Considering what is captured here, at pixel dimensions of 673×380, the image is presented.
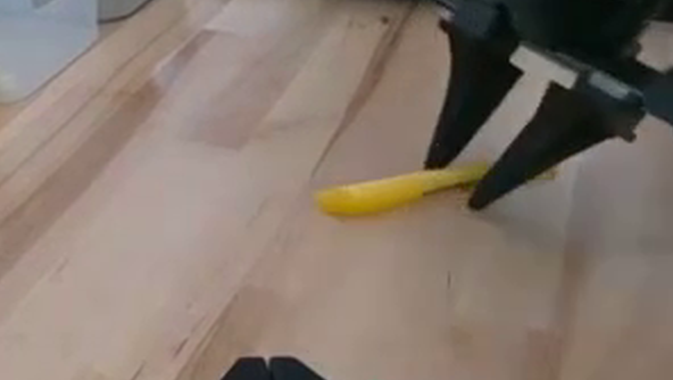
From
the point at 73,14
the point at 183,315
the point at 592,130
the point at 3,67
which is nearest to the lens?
the point at 183,315

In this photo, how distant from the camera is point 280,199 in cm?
39.6

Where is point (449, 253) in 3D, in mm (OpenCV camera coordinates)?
(52, 31, 368)

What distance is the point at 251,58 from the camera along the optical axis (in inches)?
20.80

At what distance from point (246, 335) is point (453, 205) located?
5.55 inches

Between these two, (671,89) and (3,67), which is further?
(3,67)

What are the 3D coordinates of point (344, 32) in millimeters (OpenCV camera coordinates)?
(3, -115, 567)

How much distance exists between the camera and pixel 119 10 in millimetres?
567

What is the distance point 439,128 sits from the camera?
1.377 feet

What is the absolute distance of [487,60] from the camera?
1.321 ft

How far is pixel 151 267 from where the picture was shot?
34.5cm

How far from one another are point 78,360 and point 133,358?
24 millimetres

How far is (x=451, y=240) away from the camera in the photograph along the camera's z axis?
376 mm

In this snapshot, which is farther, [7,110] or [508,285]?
[7,110]

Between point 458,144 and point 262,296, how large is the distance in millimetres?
150

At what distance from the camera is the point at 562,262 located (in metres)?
0.369

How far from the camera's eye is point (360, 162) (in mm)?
427

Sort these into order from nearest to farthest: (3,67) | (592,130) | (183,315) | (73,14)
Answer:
(183,315)
(592,130)
(3,67)
(73,14)

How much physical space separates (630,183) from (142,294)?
0.874ft

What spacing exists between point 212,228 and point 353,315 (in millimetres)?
89

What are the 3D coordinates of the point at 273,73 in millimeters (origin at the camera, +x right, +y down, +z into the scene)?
(-44, -78, 510)

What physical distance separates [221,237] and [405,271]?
0.091m

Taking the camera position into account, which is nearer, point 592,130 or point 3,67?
point 592,130
